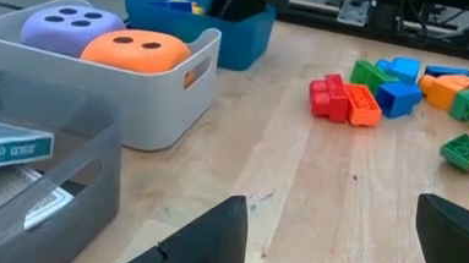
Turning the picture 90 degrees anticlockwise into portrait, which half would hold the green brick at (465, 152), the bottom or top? top
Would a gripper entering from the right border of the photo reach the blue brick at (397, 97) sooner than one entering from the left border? yes
